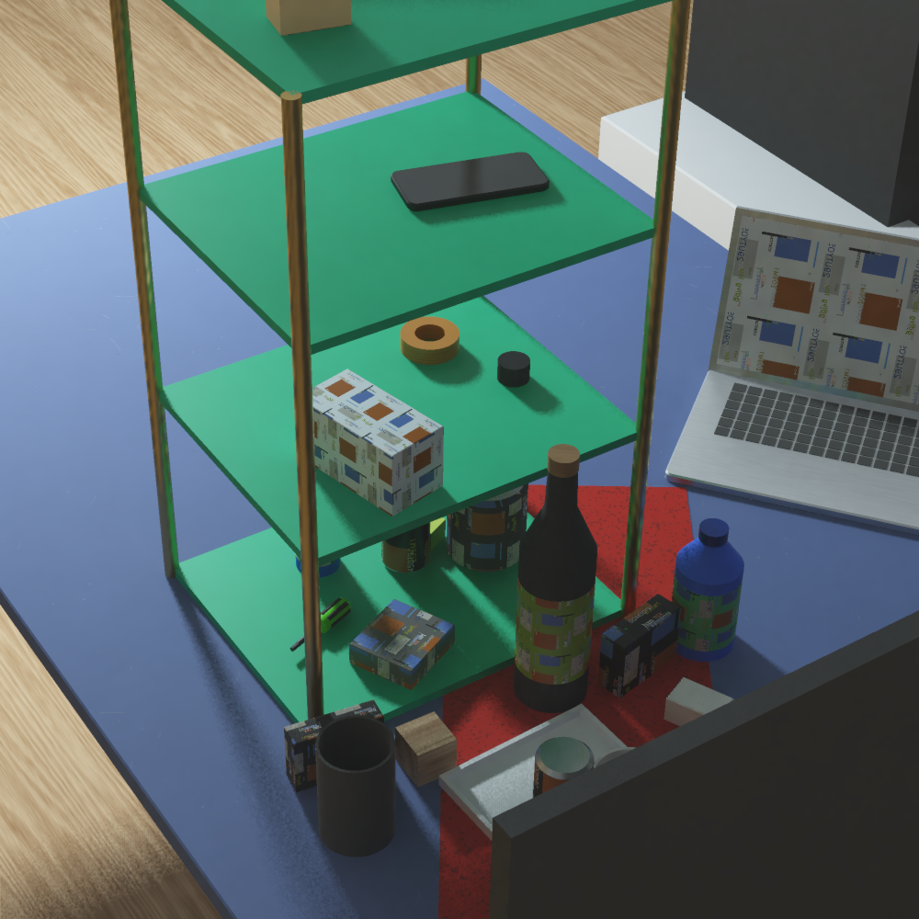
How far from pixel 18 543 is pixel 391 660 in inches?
18.74

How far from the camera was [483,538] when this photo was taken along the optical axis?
215.8 cm

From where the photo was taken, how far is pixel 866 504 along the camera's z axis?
7.532 ft

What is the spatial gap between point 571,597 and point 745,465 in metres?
0.480

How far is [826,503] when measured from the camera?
7.537 feet

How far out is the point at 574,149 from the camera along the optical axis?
9.750 ft

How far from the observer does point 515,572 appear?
219.4 cm

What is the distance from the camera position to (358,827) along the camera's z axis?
6.104 ft

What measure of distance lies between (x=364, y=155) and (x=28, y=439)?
65.7 centimetres

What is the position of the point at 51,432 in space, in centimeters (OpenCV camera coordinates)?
(-48.7, -3.2, 240.2)

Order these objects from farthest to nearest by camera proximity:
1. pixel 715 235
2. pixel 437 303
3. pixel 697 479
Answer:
1. pixel 715 235
2. pixel 697 479
3. pixel 437 303

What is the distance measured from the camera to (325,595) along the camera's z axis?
2.159 metres

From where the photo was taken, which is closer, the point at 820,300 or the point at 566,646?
the point at 566,646

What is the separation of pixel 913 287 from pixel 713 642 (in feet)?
1.894

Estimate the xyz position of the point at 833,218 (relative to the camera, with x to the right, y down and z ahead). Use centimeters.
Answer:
(67.6, -43.6, 364.8)

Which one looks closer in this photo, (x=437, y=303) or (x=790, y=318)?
(x=437, y=303)

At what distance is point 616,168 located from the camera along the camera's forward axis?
3961 millimetres
